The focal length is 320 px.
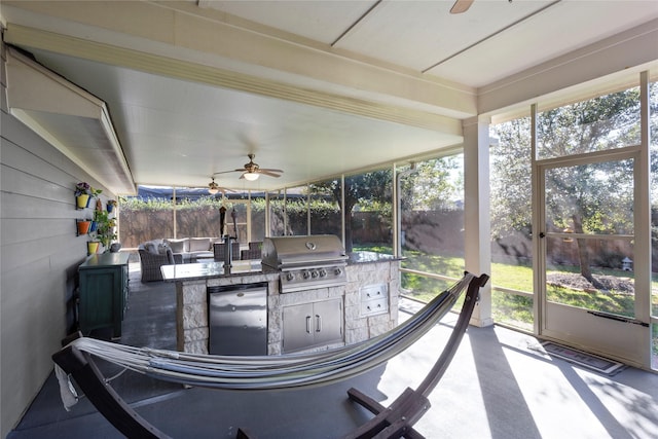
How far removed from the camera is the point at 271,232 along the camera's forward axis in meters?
11.2

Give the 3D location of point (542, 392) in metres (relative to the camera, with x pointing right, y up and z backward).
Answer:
(1.64, -1.33, -2.44)

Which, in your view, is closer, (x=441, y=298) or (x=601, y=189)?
(x=441, y=298)

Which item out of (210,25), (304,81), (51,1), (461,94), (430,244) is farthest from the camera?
(430,244)

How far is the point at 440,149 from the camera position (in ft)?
16.1

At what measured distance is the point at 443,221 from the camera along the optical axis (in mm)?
4840

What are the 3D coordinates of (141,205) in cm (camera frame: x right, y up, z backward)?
(-576, 44, -974)

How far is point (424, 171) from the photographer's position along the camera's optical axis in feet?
17.5

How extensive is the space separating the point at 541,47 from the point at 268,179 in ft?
21.2

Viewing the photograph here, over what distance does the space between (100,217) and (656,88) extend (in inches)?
269

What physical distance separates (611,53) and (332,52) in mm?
2391

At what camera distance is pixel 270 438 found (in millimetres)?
1984

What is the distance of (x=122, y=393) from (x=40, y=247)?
1.37m

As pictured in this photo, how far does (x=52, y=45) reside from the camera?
2062 mm

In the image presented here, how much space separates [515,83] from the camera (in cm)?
340

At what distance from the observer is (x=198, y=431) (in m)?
2.06

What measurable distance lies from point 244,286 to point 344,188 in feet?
16.6

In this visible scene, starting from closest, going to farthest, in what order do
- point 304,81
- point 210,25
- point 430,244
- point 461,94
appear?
point 210,25 → point 304,81 → point 461,94 → point 430,244

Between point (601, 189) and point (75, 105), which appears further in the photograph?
point (601, 189)

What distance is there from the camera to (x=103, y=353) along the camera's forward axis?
1.36 meters

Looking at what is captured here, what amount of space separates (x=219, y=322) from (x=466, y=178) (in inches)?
129

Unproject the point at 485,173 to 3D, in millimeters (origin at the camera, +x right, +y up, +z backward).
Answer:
(1920, 567, -3885)

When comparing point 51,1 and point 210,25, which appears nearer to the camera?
point 51,1
